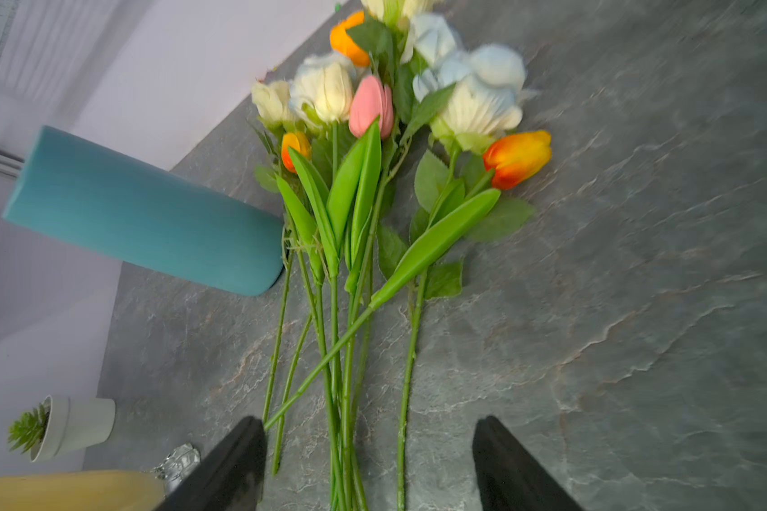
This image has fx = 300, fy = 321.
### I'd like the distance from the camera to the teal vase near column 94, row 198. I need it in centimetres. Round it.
22cm

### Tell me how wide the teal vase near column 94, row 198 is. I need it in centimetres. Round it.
8cm

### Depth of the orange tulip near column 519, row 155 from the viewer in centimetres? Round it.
21cm

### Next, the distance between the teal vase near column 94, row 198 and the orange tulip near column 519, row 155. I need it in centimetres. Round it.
31cm

